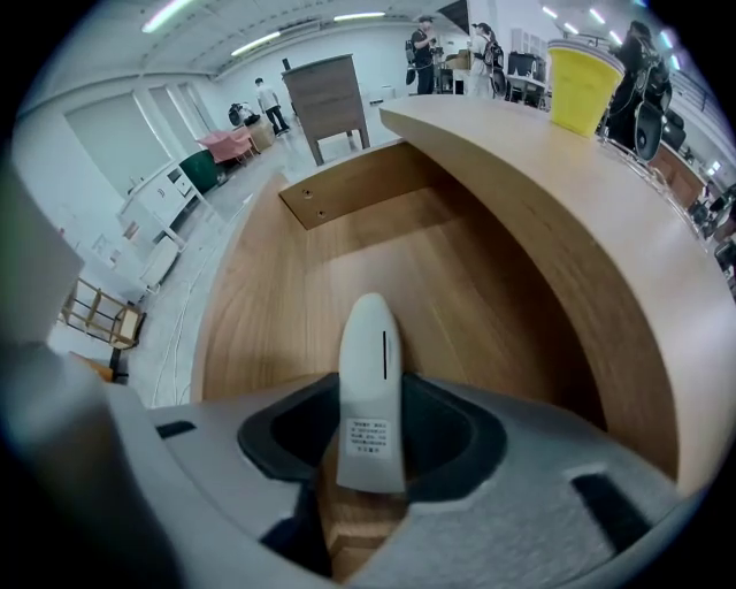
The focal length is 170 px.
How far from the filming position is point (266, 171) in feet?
4.95

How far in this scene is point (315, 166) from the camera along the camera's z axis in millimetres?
1233

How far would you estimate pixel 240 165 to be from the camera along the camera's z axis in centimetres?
229.2

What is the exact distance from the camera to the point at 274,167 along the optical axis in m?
1.53

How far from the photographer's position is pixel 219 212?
1269mm

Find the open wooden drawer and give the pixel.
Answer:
[345, 184]

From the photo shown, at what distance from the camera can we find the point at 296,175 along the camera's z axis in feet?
3.99

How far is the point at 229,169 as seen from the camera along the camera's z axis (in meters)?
2.41

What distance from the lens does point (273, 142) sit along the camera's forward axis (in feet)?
8.93
